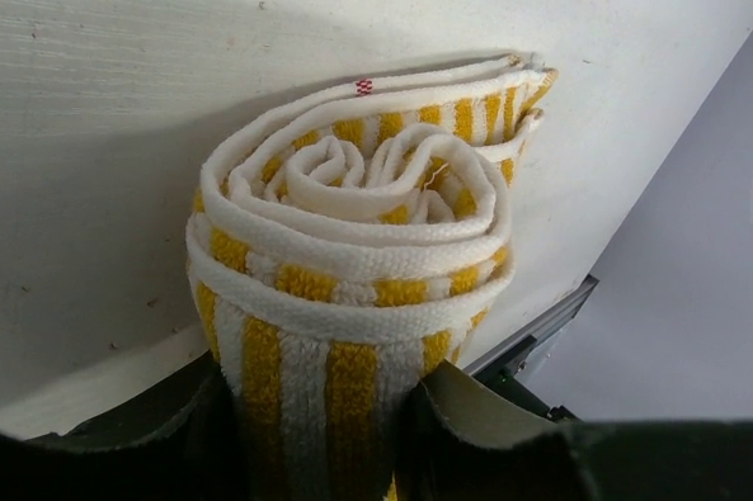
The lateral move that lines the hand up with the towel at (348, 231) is 0.3 inches right.
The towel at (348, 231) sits 3.7 inches from the camera.
